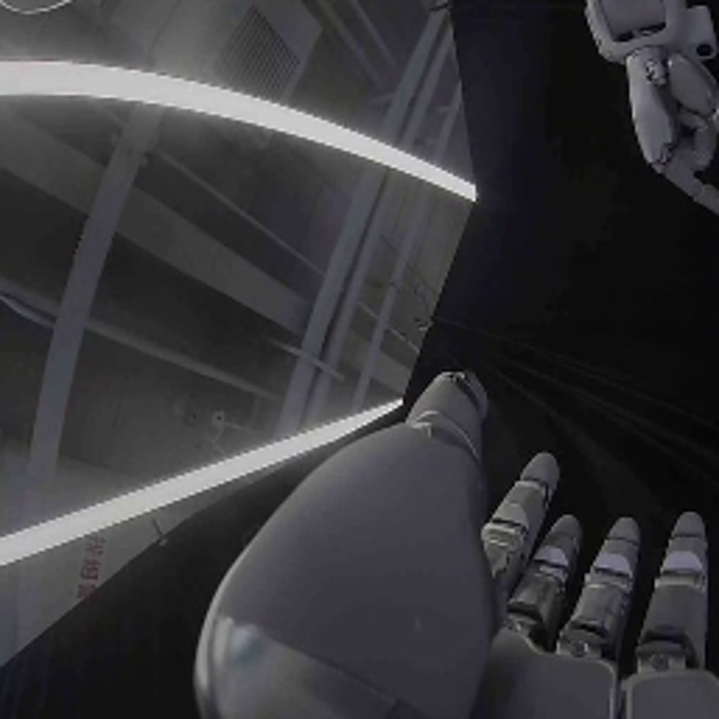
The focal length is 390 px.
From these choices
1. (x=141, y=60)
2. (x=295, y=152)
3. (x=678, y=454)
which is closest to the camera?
(x=678, y=454)

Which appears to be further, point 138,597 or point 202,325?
point 202,325

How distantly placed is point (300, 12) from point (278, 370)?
200.2cm

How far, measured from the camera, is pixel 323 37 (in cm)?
246.5

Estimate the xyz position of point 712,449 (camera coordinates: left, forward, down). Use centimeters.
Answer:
(-87.4, 68.5, 16.6)

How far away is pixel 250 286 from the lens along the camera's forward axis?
228.4cm

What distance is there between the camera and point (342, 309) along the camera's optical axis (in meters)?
2.68

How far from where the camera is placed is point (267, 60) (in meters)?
2.21

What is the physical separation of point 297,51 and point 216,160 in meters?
0.88

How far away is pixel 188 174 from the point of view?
198.3 centimetres

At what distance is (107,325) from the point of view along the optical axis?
1.86 m

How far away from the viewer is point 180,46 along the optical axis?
6.046ft

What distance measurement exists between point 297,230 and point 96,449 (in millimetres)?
1683

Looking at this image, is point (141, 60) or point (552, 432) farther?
point (141, 60)

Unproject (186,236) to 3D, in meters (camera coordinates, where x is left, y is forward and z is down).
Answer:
(0.954, 1.988, -0.541)

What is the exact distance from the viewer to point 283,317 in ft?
8.10

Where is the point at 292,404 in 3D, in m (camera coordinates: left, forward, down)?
(0.442, 2.512, 0.230)

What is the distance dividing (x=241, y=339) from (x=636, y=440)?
2176 millimetres

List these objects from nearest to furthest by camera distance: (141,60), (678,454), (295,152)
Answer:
(678,454) < (141,60) < (295,152)

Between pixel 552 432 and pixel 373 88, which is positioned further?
pixel 373 88

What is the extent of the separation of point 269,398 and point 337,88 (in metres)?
1.85

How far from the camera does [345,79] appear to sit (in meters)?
2.65

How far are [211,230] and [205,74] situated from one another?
74.7cm
